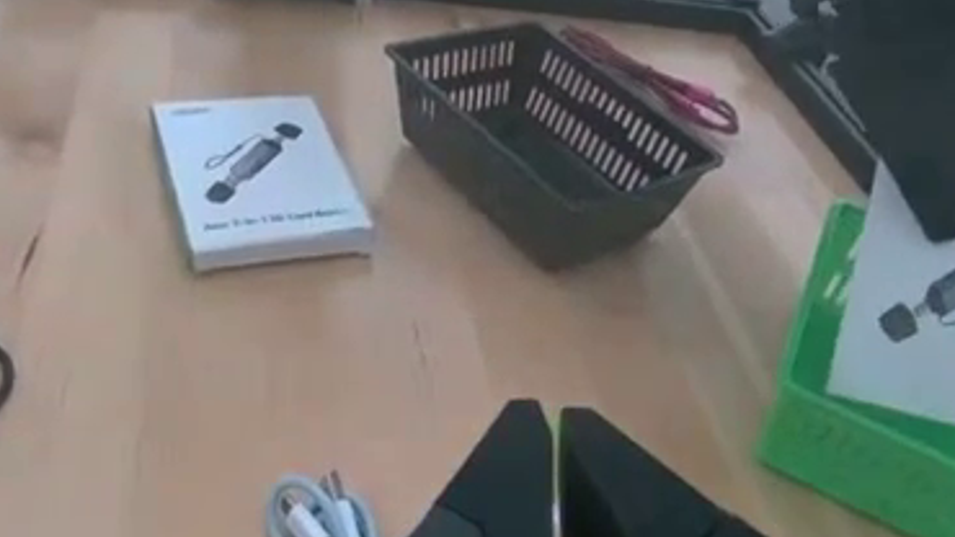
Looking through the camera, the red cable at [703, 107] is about 59 centimeters away.
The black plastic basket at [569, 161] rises 5 centimeters from the table.
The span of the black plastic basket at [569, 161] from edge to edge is 16 centimeters.
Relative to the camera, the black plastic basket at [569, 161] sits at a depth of 50 centimeters.
